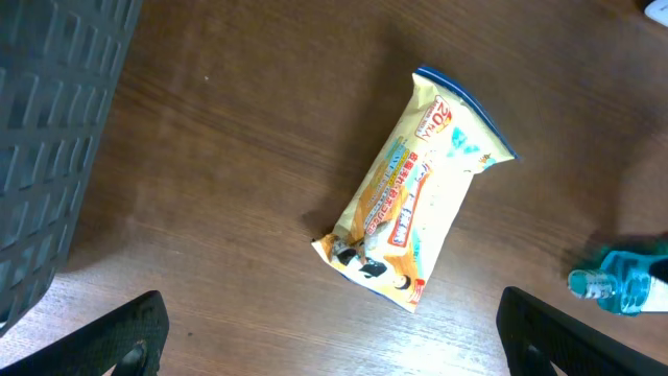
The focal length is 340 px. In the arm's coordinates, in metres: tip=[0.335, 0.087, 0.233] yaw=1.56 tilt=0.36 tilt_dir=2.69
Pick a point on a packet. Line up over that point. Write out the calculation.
Packet: at (381, 245)
Spot straight below the gripper: (295, 189)
Offset right in the image: about 0.071 m
Offset up in the image: about -0.042 m
Image right, in the arm's axes = (cos(yaw), sin(yaw)) = (cos(1.56), sin(1.56)) = (0.011, 1.000)
Image up, in the arm's axes = (-sin(yaw), cos(yaw)) = (-1.000, 0.011)
Move = offset right * image right + offset up * image up = 0.071 * (0.011, 1.000) + (-0.042) * (-1.000, 0.011) = (0.043, 0.071) m
Goal = tip + move = (0.335, 0.087) + (0.043, 0.071) = (0.378, 0.158) m
Distance to move = sqrt(0.043^2 + 0.071^2) = 0.083 m
Lined up before the move (within 0.02 m)? 0.083 >= 0.02, so no
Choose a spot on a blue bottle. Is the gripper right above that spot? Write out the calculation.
Blue bottle: at (627, 291)
Spot straight below the gripper: (295, 189)
Offset right in the image: about 0.362 m
Offset up in the image: about -0.114 m
Image right, in the arm's axes = (cos(yaw), sin(yaw)) = (cos(1.56), sin(1.56)) = (0.011, 1.000)
Image up, in the arm's axes = (-sin(yaw), cos(yaw)) = (-1.000, 0.011)
Move = offset right * image right + offset up * image up = 0.362 * (0.011, 1.000) + (-0.114) * (-1.000, 0.011) = (0.118, 0.361) m
Goal = tip + move = (0.335, 0.087) + (0.118, 0.361) = (0.453, 0.448) m
Distance to move = sqrt(0.118^2 + 0.361^2) = 0.380 m
Lined up (within 0.02 m)? 0.380 >= 0.02, so no
